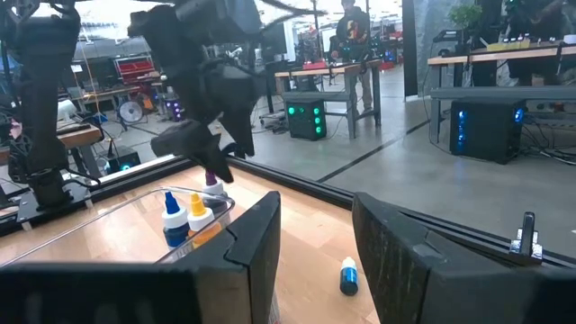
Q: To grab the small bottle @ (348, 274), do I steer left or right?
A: Right.
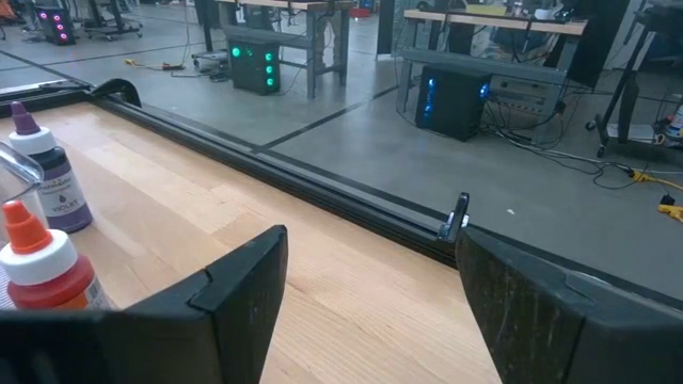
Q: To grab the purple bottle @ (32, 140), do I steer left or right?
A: Left.
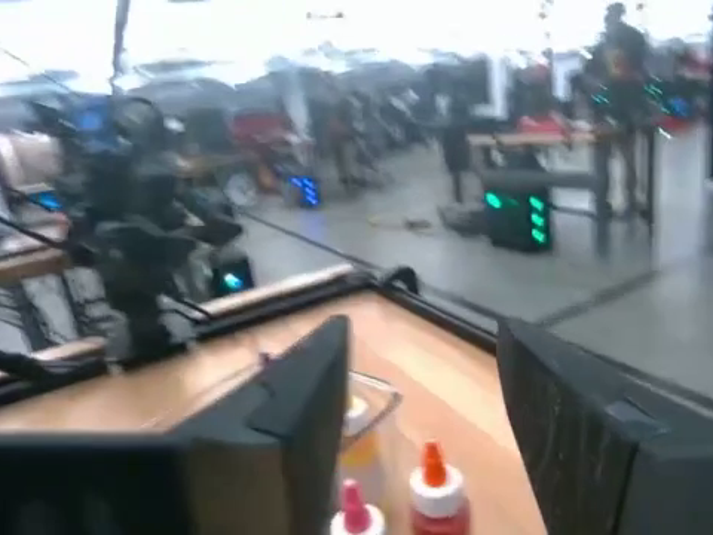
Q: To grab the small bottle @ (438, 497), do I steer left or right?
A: Right.
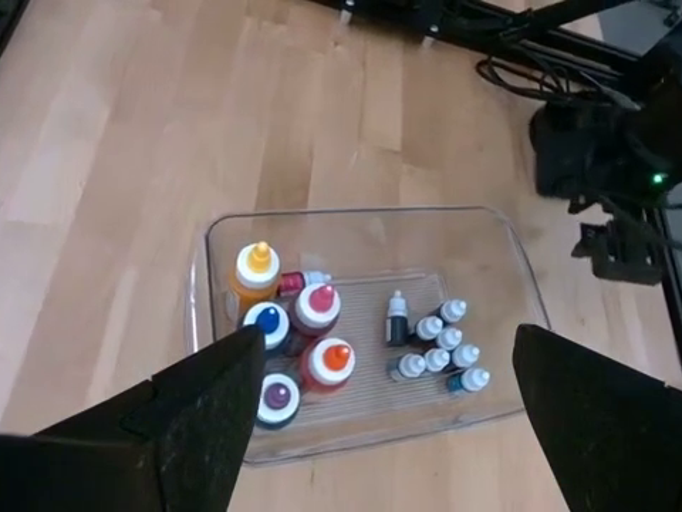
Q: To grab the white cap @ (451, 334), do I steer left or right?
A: Right.
